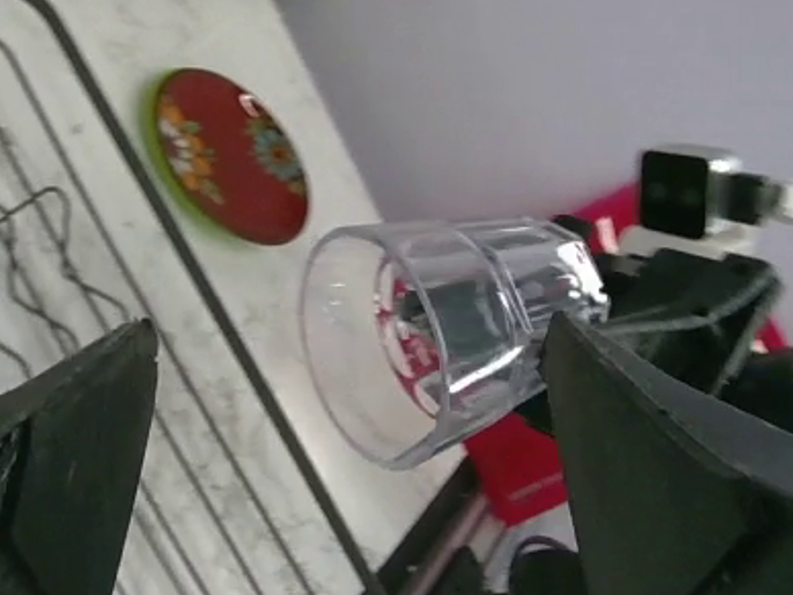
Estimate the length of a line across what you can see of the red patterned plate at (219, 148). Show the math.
True size ≈ 16.0 cm
Edges: (161, 82), (297, 235)
Size in pixels = √((297 − 161)² + (235 − 82)²) = 205 px
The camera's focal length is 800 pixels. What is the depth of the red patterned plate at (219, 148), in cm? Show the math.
Distance from the camera = focal length × true size ÷ size in pixels = 800 × 16.0 ÷ 205 = 62.4 cm
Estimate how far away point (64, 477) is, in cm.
10.2
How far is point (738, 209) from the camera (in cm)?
37.1
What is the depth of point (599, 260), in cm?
38.6
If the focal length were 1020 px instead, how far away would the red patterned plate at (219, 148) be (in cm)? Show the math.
Distance from the camera = focal length × true size ÷ size in pixels = 1020 × 16.0 ÷ 205 = 79.6 cm
